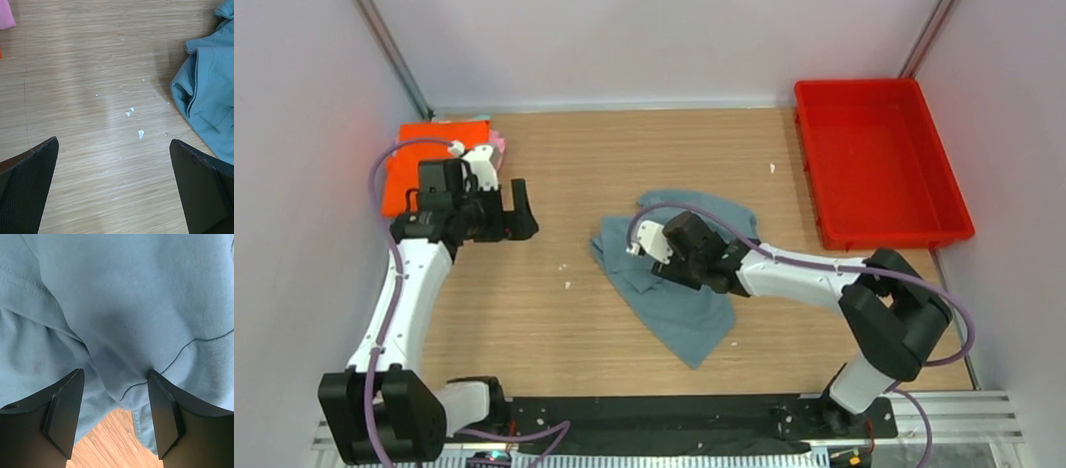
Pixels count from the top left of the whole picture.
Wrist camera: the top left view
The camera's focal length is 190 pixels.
Query: Relative to my gripper, is the grey-blue shirt at 226,97 on the left or the right?
Result: Right, no doubt.
